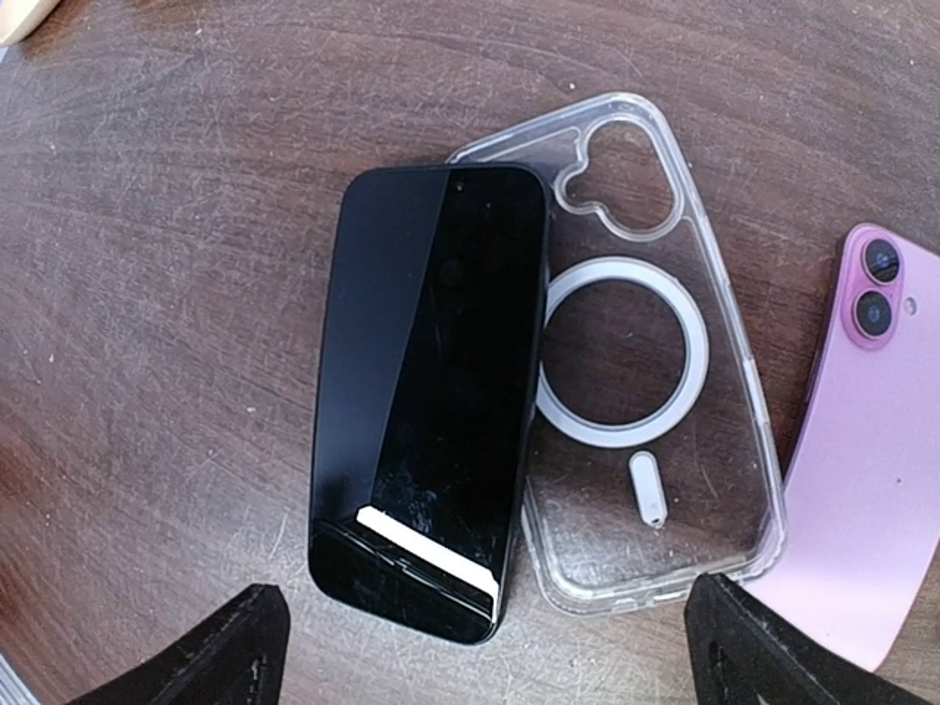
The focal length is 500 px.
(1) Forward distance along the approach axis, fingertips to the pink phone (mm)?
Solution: 30 mm
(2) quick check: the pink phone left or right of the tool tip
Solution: right
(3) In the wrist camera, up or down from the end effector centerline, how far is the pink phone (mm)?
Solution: up 2 mm
